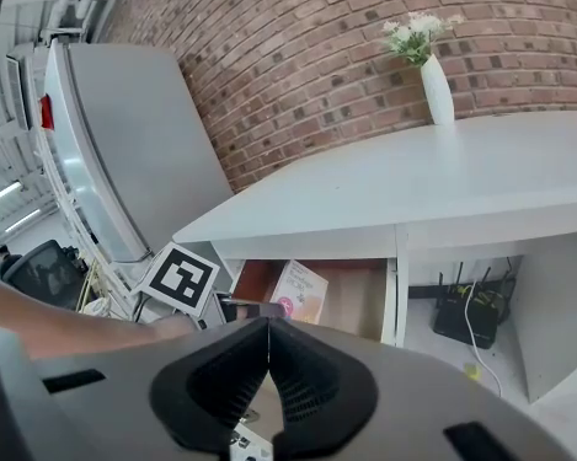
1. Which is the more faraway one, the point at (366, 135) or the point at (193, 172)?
The point at (193, 172).
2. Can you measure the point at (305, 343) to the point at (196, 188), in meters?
Roughly 0.768 m.
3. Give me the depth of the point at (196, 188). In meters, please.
Roughly 0.700 m.
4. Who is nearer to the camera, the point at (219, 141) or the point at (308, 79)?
The point at (308, 79).
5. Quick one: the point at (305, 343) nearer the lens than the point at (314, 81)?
Yes.
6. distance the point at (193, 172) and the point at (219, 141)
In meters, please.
Roughly 0.252 m.
